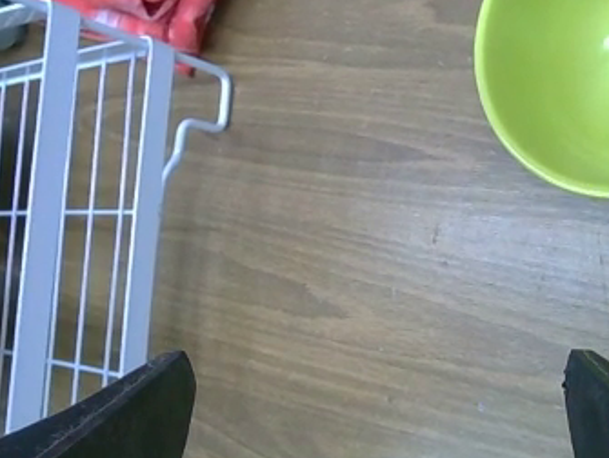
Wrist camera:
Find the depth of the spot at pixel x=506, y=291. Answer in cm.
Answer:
~29.1 centimeters.
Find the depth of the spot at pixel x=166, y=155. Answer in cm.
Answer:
~44.3 centimeters.
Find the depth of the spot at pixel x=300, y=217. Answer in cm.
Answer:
~37.0 centimeters.
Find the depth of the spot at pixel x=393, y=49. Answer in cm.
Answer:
~34.4 centimeters.
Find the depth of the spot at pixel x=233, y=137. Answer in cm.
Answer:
~40.9 centimeters.
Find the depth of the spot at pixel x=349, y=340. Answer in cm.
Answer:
~34.0 centimeters.
